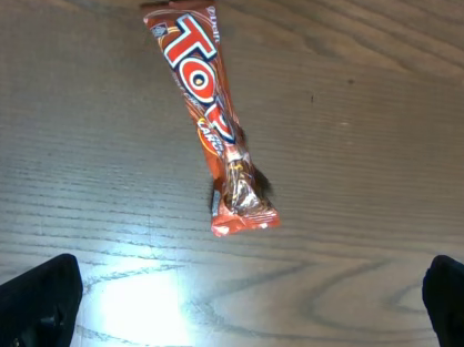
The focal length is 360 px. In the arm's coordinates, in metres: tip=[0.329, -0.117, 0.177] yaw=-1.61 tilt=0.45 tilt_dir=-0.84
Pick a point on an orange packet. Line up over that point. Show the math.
Orange packet: at (180, 19)
Going straight down, the gripper lands at: (169, 156)
Offset right in the picture ≈ 0.005 m
Offset up in the picture ≈ 0.095 m
Picture right, in the arm's axes = (cos(yaw), sin(yaw)) = (cos(-1.61), sin(-1.61)) = (-0.039, -0.999)
Picture up, in the arm's axes = (-sin(yaw), cos(yaw)) = (0.999, -0.039)
Move = offset right × picture right + offset up × picture up = 0.005 × (-0.039, -0.999) + 0.095 × (0.999, -0.039) = (0.095, -0.009) m
Goal = tip + move = (0.329, -0.117) + (0.095, -0.009) = (0.424, -0.126) m
Distance to move = √(0.095² + (-0.009)²) = 0.095 m
Lined up already (within 0.02 m)? 0.095 ≥ 0.02, so no
